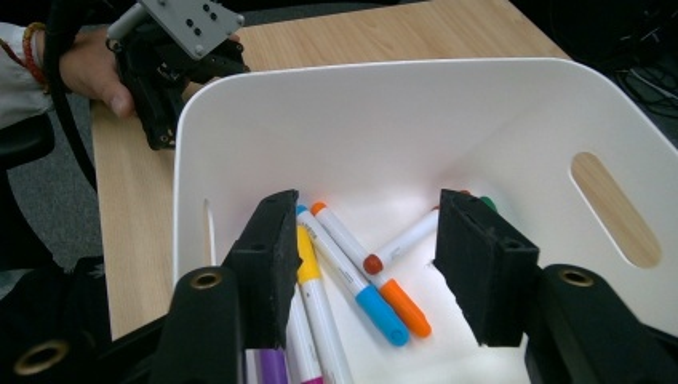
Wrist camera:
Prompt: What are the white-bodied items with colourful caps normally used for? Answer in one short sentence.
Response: They are used for drawing, colouring or writing.

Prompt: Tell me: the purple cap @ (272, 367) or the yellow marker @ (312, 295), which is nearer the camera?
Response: The purple cap.

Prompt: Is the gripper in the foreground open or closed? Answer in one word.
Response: Open

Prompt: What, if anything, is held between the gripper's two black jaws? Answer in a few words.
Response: Nothing

